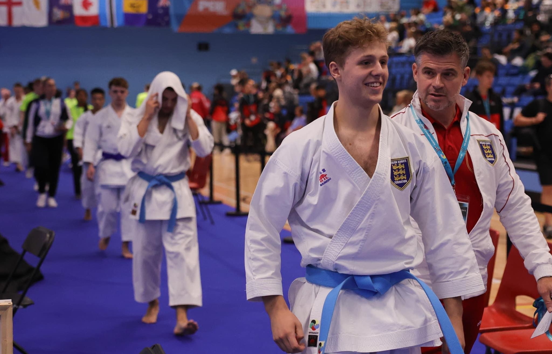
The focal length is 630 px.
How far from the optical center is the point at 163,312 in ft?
15.6

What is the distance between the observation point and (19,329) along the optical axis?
4422 mm

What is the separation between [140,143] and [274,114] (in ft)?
35.3

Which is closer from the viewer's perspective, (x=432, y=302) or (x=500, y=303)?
(x=432, y=302)

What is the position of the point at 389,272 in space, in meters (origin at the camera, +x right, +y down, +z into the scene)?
(0.35, 0.29, 1.94)

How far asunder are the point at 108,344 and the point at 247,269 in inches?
100

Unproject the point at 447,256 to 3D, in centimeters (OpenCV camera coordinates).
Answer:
(54, 25, 200)

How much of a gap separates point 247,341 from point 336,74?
2.56 meters

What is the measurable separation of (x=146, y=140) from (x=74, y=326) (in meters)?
1.42

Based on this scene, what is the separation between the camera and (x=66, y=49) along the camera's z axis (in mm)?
21719

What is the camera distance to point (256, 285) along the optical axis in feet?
6.26

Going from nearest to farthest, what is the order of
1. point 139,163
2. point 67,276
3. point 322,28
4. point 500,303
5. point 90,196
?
point 500,303 → point 139,163 → point 67,276 → point 90,196 → point 322,28

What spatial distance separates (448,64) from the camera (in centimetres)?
244

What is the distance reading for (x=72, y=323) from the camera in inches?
179

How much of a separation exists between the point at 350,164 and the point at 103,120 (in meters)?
5.22

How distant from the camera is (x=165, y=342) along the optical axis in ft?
13.5

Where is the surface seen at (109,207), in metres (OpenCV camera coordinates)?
(-1.74, 0.32, 6.62)

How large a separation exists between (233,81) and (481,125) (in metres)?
17.4

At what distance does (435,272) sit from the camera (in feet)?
6.66

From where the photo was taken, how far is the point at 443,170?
2.08 meters

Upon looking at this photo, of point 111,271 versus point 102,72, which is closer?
point 111,271

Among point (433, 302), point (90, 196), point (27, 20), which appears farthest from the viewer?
point (27, 20)

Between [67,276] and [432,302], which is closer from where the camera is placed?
[432,302]
